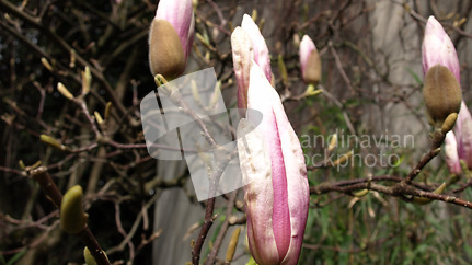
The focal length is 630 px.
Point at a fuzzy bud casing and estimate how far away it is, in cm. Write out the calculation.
Location: (440, 94)
Edge pixels: (440, 66), (440, 126)
Span in pixels = 126 - 66 = 60 px
Actual span ≈ 3.0 cm
Depth = focal length · actual span / span in pixels = 630 · 3.0 / 60 = 31.5 cm
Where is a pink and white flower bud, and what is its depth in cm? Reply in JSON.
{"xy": [273, 176], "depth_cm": 24.4}
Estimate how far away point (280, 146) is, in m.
0.245
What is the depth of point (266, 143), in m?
0.243
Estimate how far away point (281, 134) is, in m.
0.247
